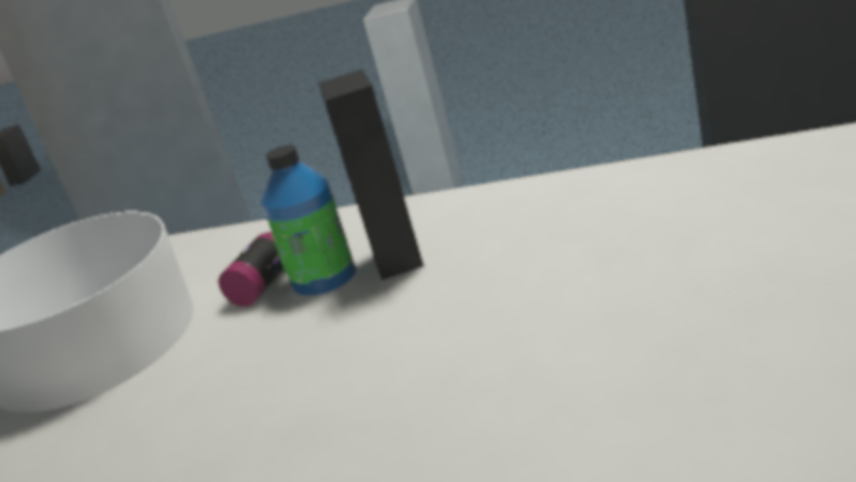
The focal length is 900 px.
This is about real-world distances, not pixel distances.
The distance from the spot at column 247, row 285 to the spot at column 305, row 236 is 8.3 cm.
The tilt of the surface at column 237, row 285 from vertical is 0°.
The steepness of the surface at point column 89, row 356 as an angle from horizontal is 88°.
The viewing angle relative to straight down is 64°.
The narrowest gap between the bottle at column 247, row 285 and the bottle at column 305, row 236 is 1.0 cm.
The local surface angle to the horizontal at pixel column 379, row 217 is 90°.
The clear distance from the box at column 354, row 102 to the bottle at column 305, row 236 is 1.9 cm.
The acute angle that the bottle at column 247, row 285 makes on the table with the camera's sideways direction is 70°.
